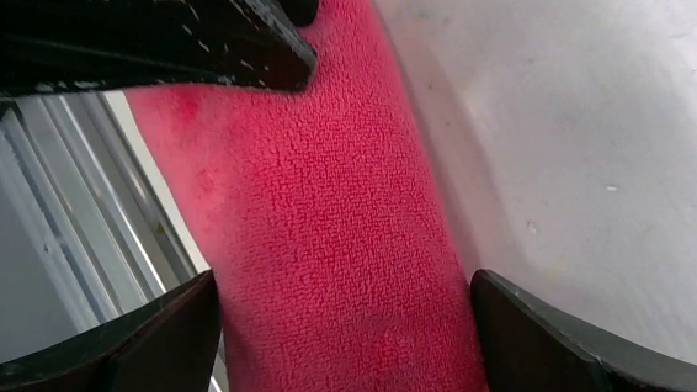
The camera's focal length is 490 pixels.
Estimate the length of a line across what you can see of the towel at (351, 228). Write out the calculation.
Actual size ≈ 6.5 cm
Endpoints: (214, 269), (439, 202)
Size in pixels = √((439 - 214)² + (269 - 202)²) = 235 px
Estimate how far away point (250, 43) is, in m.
0.106
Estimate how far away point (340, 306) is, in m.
0.120
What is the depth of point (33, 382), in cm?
6.2
